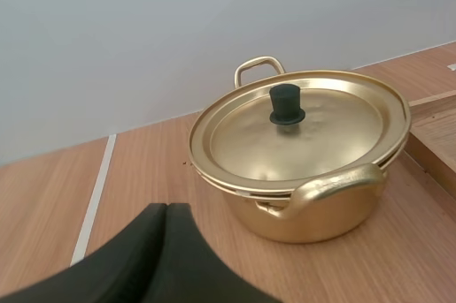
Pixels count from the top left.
What depth does the camera see the tray at, in cm? Roughly is fine. -> 31 cm
how long is the thing, the small black knob
Answer in cm. Roughly is fine. -> 3 cm
open gripper how much for the small black knob, in cm? Roughly is fine. -> 2 cm
